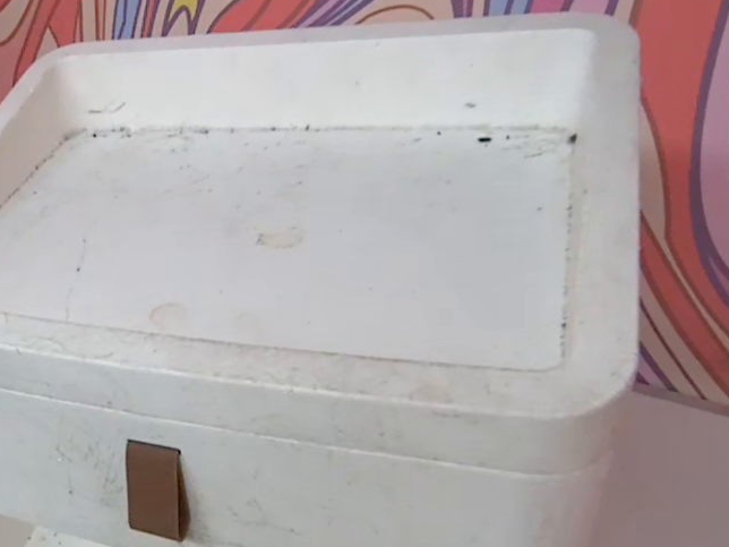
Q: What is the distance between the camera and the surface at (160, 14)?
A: The surface at (160, 14) sits about 67.9 cm away.
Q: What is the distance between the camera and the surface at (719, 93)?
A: The surface at (719, 93) sits about 55.6 cm away.
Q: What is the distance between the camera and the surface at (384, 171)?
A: The surface at (384, 171) sits about 35.3 cm away.
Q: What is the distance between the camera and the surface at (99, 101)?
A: The surface at (99, 101) sits about 40.4 cm away.
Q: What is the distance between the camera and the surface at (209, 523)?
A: The surface at (209, 523) sits about 26.9 cm away.
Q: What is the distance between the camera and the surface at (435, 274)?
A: The surface at (435, 274) sits about 28.9 cm away.
